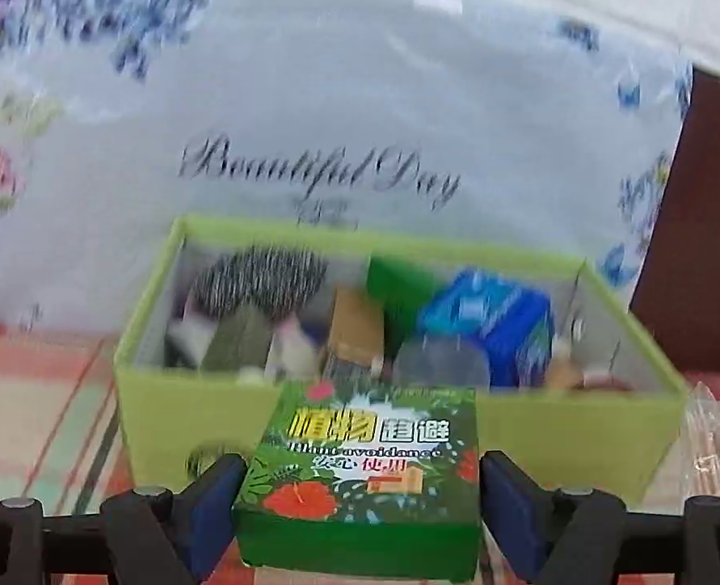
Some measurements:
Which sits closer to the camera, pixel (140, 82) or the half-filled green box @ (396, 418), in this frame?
half-filled green box @ (396, 418)
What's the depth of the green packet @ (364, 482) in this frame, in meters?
0.130
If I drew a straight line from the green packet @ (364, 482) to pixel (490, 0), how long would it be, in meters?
0.303
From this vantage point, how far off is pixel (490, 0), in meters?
0.325
